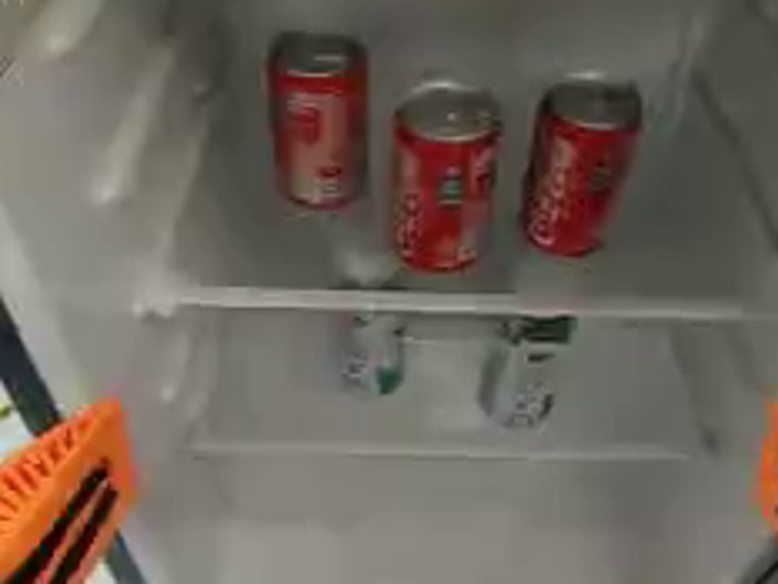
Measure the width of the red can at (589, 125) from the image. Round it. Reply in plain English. It measures about 0.05 m.
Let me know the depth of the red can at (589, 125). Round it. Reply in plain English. Looks like 0.43 m.
